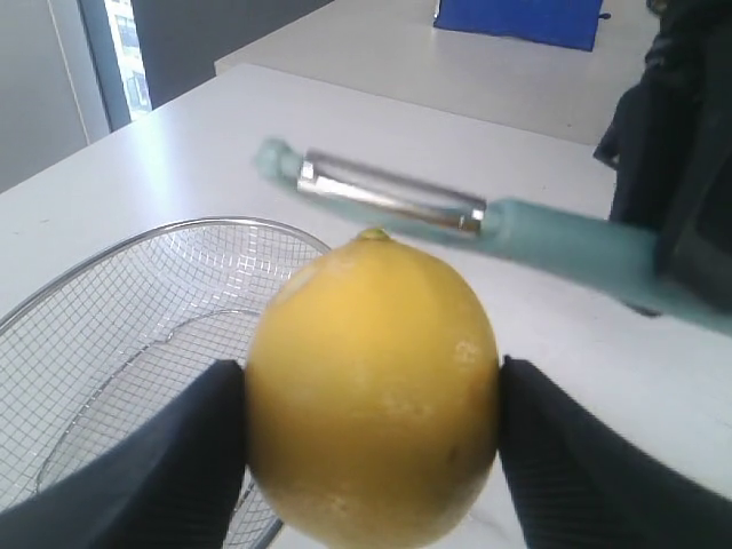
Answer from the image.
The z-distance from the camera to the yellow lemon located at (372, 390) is 9.7 cm.
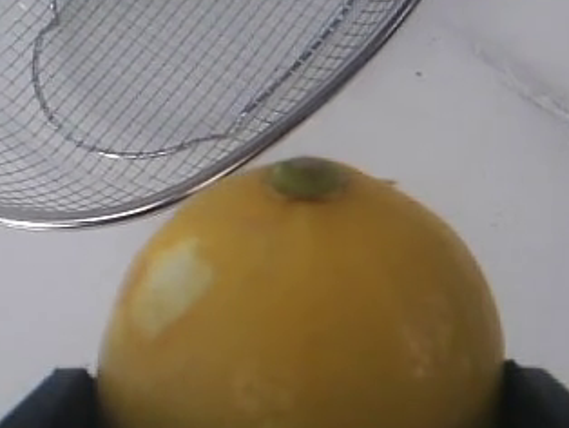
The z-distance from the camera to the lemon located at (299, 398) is 9.7 cm.
